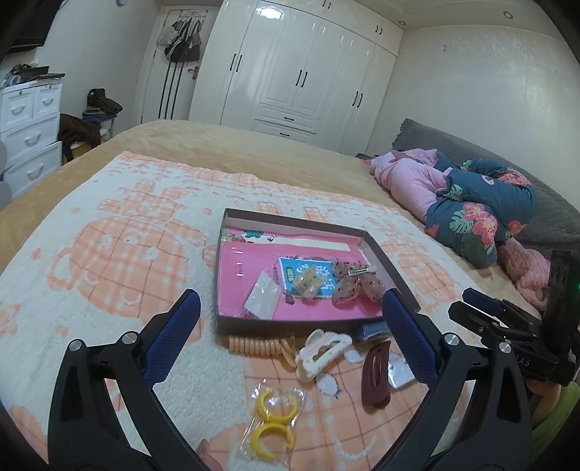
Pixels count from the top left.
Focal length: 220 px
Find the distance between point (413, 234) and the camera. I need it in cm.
66.3

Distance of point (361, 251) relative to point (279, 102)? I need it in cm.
246.2

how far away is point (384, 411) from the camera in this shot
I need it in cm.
17.0

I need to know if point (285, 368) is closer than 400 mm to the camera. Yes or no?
Yes

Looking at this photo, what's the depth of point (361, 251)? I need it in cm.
46.9

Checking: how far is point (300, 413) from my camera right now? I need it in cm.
16.2

